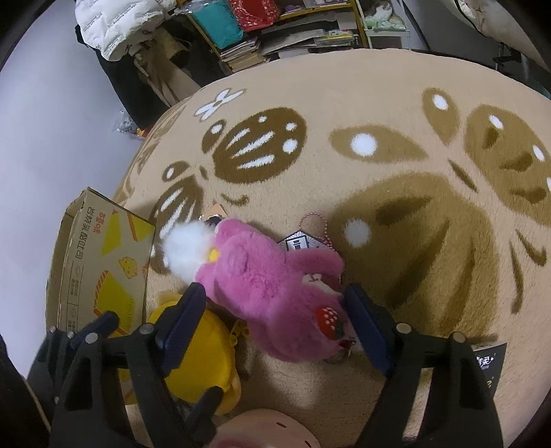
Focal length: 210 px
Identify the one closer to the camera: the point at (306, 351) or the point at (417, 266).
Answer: point at (306, 351)
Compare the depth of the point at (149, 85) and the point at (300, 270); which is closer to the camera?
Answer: point at (300, 270)
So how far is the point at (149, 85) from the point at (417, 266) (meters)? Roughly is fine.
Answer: 1.20
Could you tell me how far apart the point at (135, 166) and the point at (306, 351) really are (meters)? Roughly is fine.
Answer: 0.51
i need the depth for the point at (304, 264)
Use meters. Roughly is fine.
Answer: 0.12
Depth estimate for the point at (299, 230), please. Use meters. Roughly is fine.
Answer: 0.17
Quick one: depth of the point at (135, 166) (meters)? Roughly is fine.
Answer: 0.41
